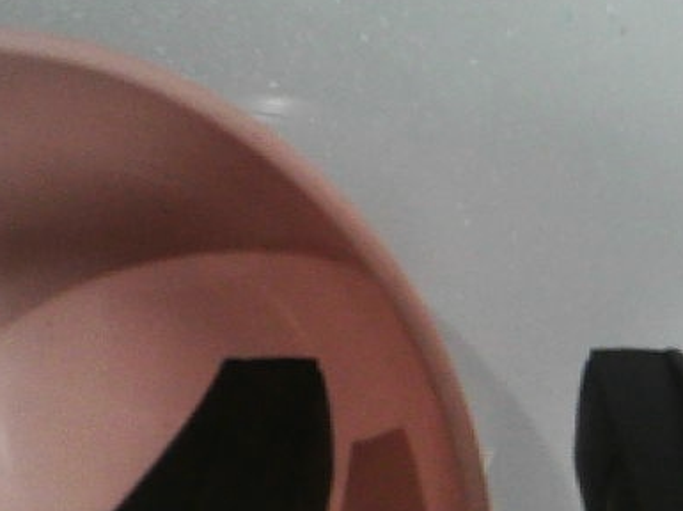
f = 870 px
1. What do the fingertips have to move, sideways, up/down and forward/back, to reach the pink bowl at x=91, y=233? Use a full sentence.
To bring the fingertips to the pink bowl at x=91, y=233, the gripper must move 6.4cm to the left, 0.8cm up and 4.4cm forward.
